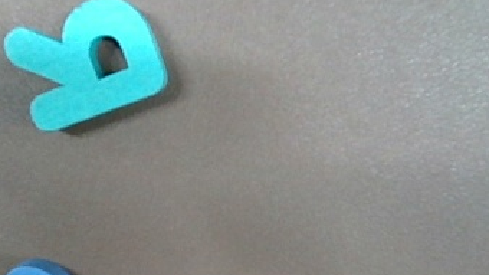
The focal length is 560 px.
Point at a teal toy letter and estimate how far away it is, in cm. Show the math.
Location: (87, 92)
Edges: (44, 77), (153, 36)
Apparent size = sqrt((153 - 44)**2 + (77 - 36)**2) = 116 px
Physical size ~ 2.8 cm
Distance = focal length * physical size / apparent size = 560 * 2.8 / 116 = 13.5 cm
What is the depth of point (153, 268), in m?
0.149
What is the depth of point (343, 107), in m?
0.137
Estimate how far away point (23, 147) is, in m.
0.144
